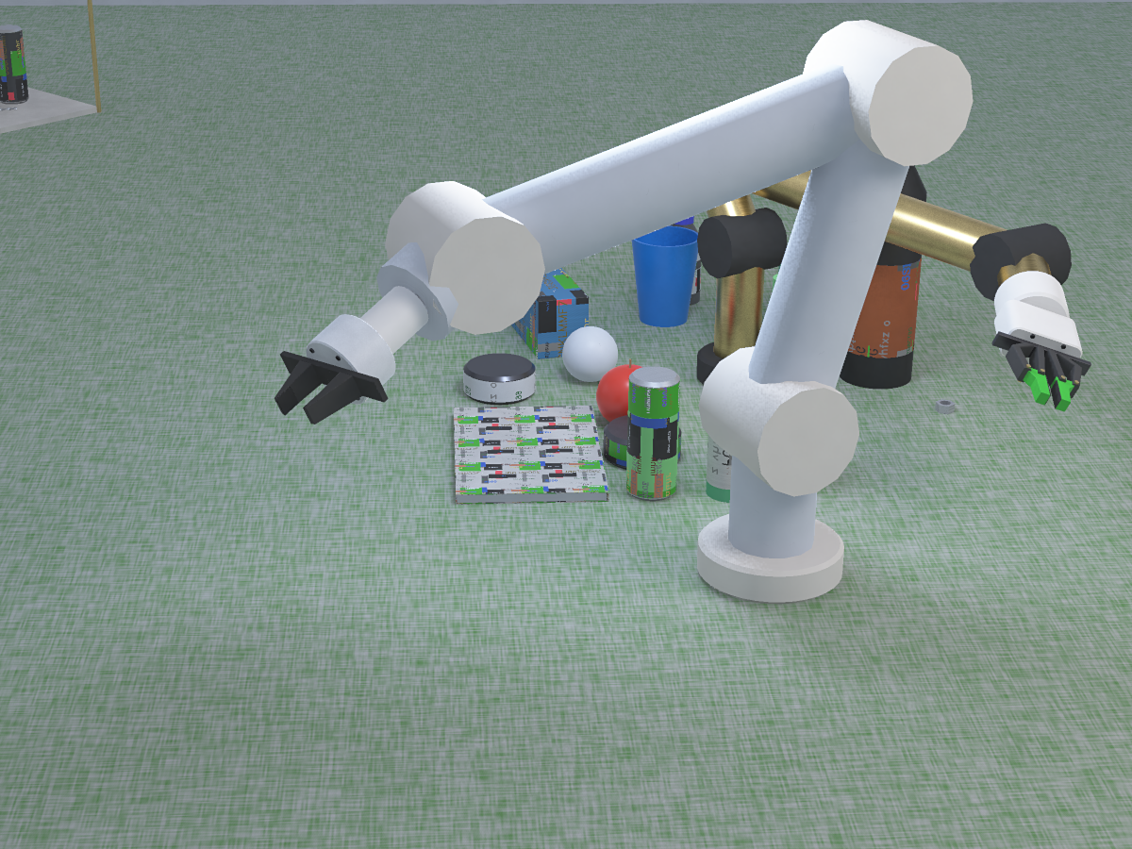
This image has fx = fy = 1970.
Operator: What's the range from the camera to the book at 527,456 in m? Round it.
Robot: 2.1
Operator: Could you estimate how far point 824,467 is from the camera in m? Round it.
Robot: 1.8
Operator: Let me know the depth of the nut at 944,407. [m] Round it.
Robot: 2.3
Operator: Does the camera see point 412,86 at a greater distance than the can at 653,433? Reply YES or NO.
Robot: YES
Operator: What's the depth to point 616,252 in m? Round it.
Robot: 2.8
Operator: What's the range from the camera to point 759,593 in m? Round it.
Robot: 1.9
